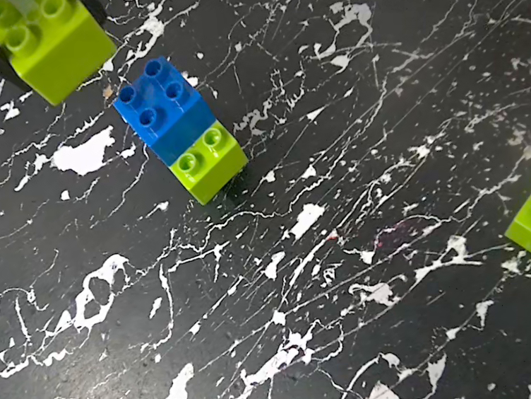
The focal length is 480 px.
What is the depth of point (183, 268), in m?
0.253
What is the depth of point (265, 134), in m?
0.263
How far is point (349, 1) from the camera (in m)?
0.274
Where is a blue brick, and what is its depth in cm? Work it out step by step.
Pixel: (166, 110)
Edge pixels: (138, 135), (190, 84)
Size in the image = √((190 - 138)² + (135 - 84)²) = 73 px
Real size ≈ 3.1 cm
Depth = focal length × real size / size in the image = 480 × 3.1 / 73 = 20.4 cm
